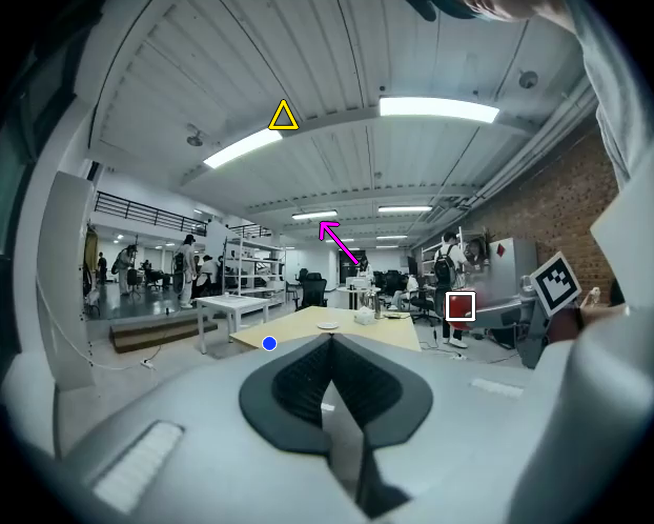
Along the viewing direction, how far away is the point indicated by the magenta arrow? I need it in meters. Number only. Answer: 5.12
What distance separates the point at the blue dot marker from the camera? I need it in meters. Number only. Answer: 0.75
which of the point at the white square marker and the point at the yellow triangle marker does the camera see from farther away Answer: point at the yellow triangle marker
